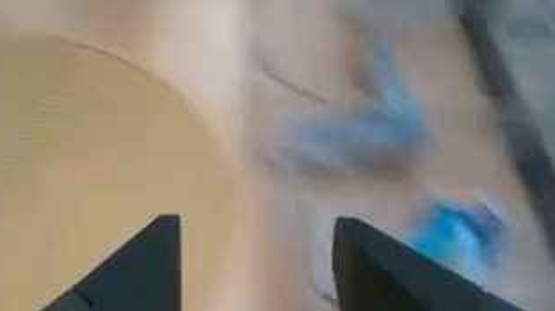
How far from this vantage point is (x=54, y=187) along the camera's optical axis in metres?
0.448

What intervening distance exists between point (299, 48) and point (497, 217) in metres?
0.252

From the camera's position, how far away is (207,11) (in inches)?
24.19

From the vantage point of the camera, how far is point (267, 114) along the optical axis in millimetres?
536

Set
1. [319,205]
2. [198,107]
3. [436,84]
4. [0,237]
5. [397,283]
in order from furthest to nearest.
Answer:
[436,84]
[198,107]
[319,205]
[0,237]
[397,283]

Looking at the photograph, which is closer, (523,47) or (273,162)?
(273,162)

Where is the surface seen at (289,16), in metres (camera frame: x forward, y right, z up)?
(0.628, 0.010, 0.149)

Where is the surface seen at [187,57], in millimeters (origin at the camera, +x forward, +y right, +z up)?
(565, -90, 97)

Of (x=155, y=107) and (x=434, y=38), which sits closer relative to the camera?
(x=155, y=107)

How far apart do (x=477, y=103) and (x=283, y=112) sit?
193 mm

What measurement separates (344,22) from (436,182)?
21.4 centimetres

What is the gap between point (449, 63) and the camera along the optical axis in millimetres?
618

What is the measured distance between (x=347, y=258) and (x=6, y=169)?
1.386 ft

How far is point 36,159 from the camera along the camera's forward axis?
46.2 cm

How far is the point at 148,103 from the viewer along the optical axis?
0.519m

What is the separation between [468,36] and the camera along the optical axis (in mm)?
647

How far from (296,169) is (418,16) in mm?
238

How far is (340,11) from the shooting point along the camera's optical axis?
2.119 ft

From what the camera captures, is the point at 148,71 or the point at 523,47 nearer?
the point at 148,71

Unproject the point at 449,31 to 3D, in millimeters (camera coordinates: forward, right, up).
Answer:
(652, 182, 134)

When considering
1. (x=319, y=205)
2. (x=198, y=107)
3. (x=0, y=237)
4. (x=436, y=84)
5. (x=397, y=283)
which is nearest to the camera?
(x=397, y=283)

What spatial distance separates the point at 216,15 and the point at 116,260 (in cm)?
55.4

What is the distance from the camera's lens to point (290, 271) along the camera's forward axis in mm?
440
